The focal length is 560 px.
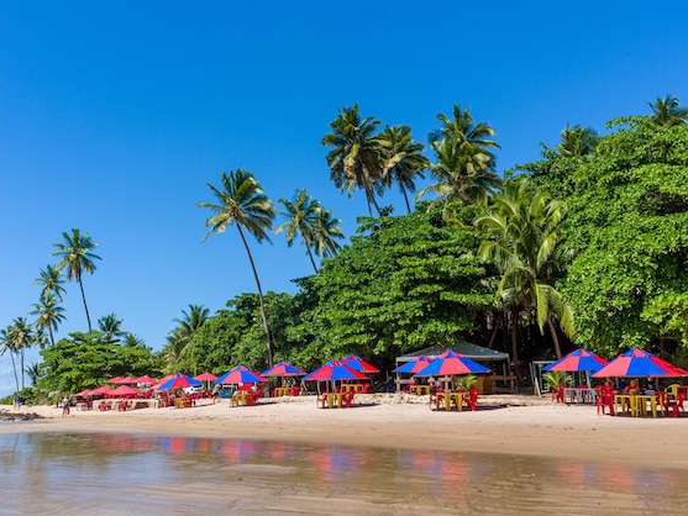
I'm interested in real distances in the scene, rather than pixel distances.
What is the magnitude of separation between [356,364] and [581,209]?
38.5ft

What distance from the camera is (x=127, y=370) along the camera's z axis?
165ft

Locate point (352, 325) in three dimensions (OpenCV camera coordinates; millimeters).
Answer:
(447, 3506, 29371)

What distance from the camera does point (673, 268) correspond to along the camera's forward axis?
18.9 metres

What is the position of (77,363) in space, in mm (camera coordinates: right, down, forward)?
(-23159, 9168, 48561)

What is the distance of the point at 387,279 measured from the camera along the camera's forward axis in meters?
30.0

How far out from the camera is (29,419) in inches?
1284

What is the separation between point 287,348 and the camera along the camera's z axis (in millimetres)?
37505

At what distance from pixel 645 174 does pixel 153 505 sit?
19987 millimetres

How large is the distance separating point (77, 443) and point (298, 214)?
3304 centimetres

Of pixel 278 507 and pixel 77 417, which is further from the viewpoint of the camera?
pixel 77 417

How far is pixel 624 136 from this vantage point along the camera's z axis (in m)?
23.2

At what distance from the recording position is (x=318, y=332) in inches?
1334

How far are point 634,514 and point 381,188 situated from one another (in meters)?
40.0

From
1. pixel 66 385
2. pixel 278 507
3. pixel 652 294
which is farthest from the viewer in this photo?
pixel 66 385

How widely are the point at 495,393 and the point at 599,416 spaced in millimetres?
9988

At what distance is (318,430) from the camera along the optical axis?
16.6 m

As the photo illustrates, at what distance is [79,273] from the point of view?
57.9 metres

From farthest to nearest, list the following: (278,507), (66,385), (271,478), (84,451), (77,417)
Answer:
(66,385), (77,417), (84,451), (271,478), (278,507)

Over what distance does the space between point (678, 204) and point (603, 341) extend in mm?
5711

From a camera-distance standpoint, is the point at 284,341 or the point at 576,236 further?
the point at 284,341

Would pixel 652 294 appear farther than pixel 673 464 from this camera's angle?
Yes

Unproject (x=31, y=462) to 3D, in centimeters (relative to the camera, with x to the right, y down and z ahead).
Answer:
(-628, 411, 1123)
